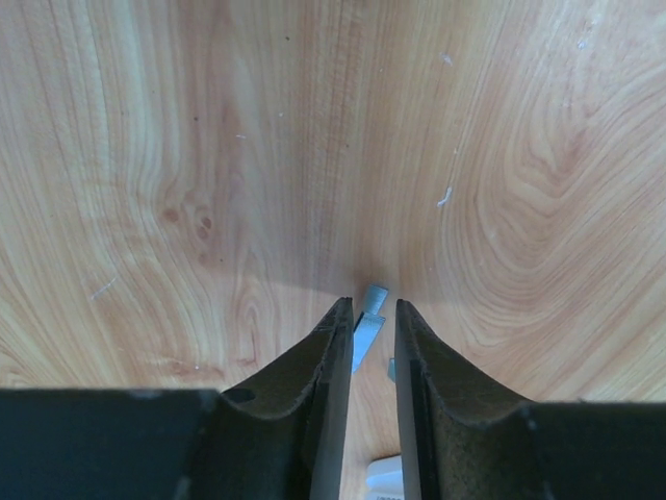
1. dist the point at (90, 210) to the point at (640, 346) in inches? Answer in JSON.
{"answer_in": 7.6}
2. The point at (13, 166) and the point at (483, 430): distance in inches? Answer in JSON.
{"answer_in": 6.2}
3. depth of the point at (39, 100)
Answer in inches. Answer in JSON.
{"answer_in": 5.0}
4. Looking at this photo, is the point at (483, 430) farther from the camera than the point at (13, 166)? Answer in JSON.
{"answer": false}
